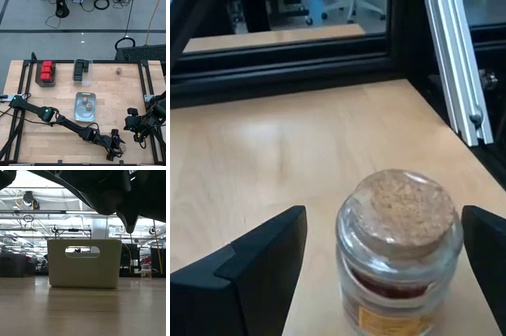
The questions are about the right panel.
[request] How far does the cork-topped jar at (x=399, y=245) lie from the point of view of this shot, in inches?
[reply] 3.1 in.
